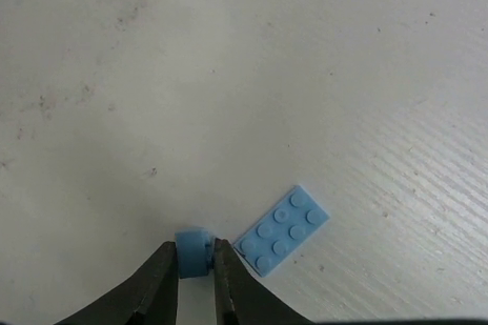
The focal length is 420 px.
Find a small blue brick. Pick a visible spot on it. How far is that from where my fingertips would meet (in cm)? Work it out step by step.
Where the fingertips would meet: at (195, 250), depth ≈ 14.9 cm
Small blue brick: at (279, 232), depth ≈ 14.7 cm
Forward = object depth - fingertip depth = 14.7 - 14.9 = -0.2 cm
Right of the fingertips ≈ 3.0 cm
Down from the fingertips ≈ -0.6 cm
Straight-line distance = √(forward² + right² + down²) = √((-0.2)² + 3.0² + (-0.6)²) = 3.1 cm
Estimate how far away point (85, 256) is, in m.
0.16
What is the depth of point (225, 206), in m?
0.15
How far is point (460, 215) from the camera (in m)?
0.14
